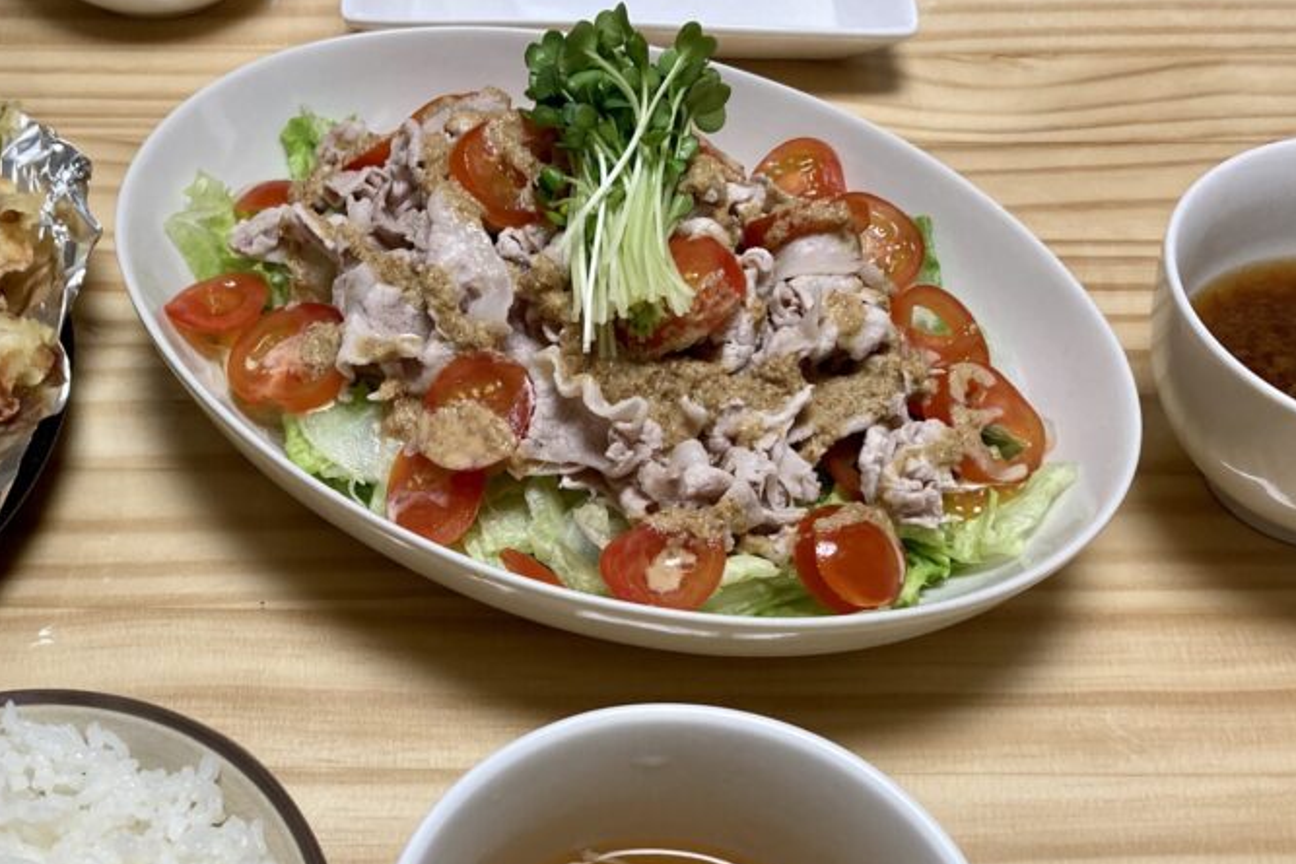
closer one? the cherry tomato half @ (x=706, y=298) / the white mug @ (x=817, y=859)
=> white mug
I need the width of the cherry tomato half @ (x=706, y=298). I need it in cm. Number only.
=> 1.9
Okay, and how long is the white ceramic container @ (x=762, y=115)? I need it in cm. Number only.
=> 25.2
Length of the cherry tomato half @ (x=706, y=298) (longest side)? I need it in cm. Number only.
=> 3.1
